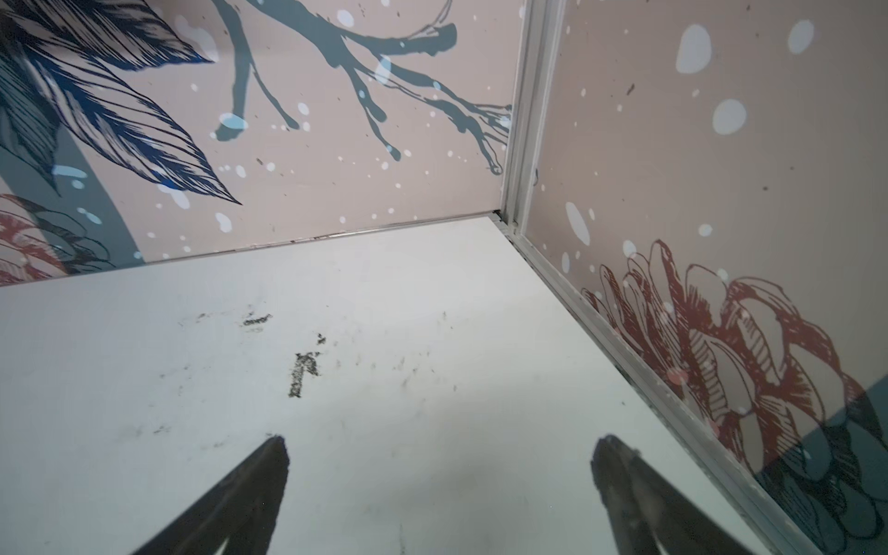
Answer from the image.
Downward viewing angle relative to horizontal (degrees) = 38
